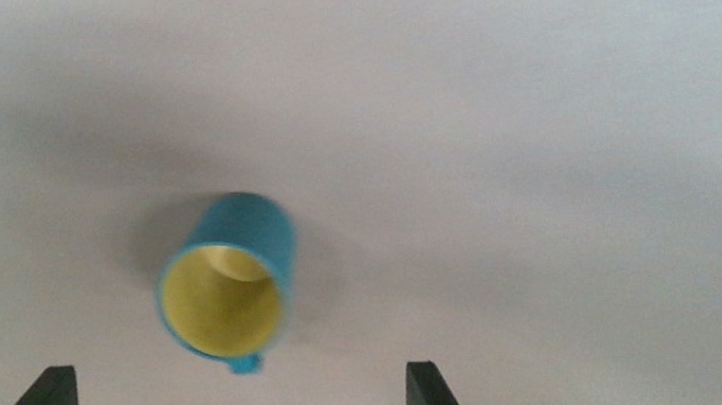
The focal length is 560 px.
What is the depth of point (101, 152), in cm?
41.3
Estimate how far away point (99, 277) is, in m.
0.45
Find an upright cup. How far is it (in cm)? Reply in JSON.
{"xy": [229, 293], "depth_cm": 39.9}
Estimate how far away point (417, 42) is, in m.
0.37
